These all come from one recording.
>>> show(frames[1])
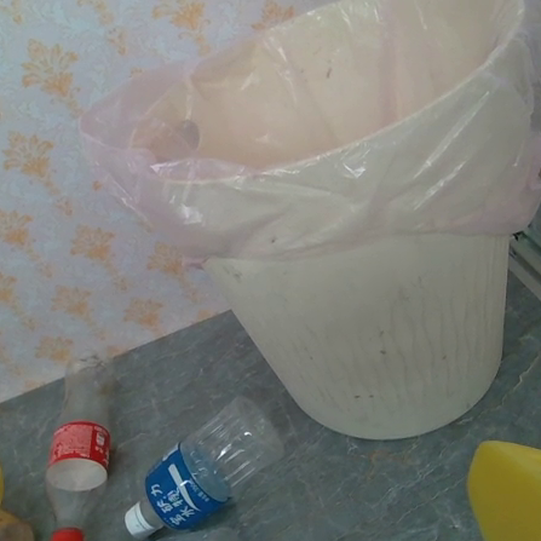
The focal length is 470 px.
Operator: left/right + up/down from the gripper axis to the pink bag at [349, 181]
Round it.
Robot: Needs 6 centimetres to the right and 2 centimetres up to point at the pink bag at [349, 181].
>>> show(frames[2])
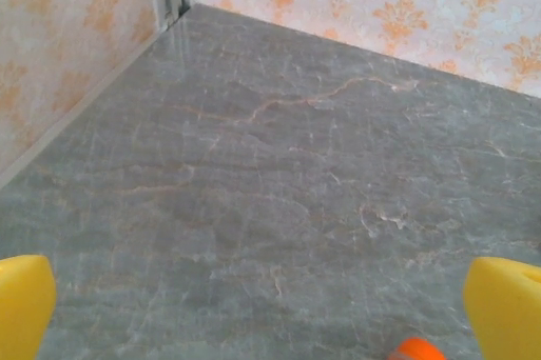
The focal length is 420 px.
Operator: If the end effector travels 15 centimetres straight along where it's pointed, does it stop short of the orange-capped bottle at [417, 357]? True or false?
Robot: False
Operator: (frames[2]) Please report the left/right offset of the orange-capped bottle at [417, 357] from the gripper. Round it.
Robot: Just about 9 centimetres to the right.
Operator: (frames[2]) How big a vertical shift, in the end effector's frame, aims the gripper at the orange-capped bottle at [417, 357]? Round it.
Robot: 14 centimetres down in the tool frame.
